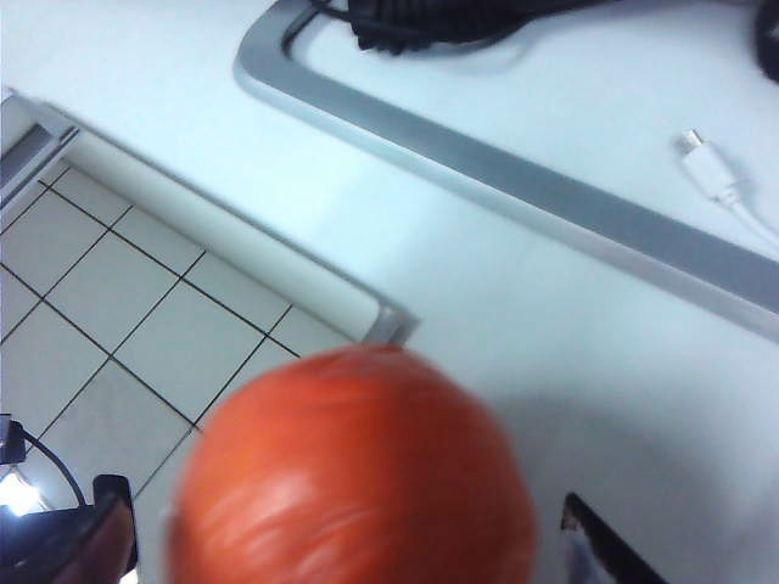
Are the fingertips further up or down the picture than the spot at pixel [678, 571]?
In the picture, the fingertips appear further up.
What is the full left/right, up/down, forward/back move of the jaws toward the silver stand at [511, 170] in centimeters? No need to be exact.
Right by 5 centimeters, then up by 1 centimeter, then forward by 13 centimeters.
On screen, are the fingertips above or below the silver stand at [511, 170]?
In the frame, the fingertips are below the silver stand at [511, 170].
